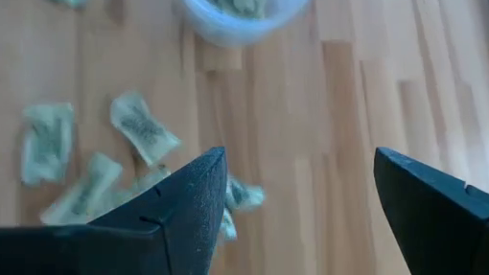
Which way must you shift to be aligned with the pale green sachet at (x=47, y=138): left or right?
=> Left
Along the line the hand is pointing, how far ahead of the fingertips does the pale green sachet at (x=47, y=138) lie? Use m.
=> 0.11 metres
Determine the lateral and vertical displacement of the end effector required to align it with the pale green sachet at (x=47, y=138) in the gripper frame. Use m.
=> 0.18 metres to the left, 0.05 metres down
